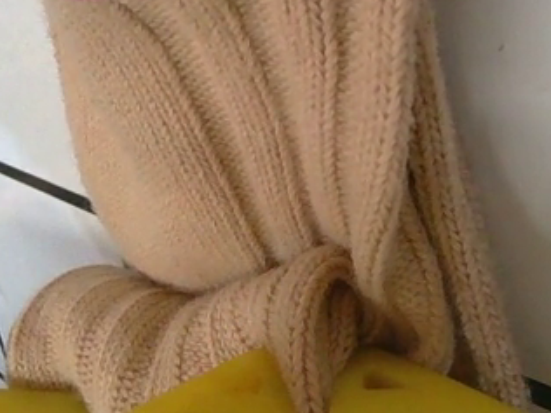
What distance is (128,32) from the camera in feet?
0.265

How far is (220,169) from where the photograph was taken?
0.089 m

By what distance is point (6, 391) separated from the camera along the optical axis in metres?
0.125

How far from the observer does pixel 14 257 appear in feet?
0.676

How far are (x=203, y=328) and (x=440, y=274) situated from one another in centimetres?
3.4

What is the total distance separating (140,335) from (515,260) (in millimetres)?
57

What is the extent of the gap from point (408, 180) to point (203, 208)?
2.9 centimetres

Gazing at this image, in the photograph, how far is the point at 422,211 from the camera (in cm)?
8.1

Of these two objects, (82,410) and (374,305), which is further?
(82,410)

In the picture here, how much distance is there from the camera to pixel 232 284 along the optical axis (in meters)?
0.099

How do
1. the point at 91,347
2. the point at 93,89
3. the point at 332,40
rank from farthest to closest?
the point at 91,347, the point at 93,89, the point at 332,40

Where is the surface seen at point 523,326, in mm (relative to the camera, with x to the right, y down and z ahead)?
(31, 15, 87)

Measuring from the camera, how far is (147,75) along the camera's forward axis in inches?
3.31

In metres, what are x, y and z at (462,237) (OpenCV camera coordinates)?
(0.022, 0.004, 0.081)

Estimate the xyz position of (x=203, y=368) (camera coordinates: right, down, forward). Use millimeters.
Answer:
(-10, 21, 95)

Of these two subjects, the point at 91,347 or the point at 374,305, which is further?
the point at 91,347

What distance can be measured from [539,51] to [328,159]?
0.026m

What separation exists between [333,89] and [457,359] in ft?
0.128

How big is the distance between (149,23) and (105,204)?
0.138 feet

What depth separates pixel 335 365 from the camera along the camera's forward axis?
3.33 inches

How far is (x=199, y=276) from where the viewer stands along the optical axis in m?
0.105

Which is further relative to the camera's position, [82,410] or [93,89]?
[82,410]

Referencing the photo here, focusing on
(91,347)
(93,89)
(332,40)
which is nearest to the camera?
(332,40)
